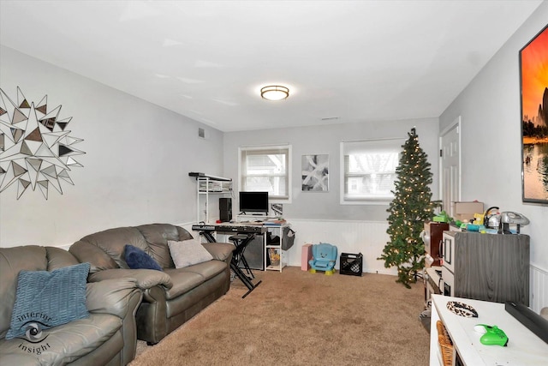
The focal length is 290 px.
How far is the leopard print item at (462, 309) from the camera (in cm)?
172.7
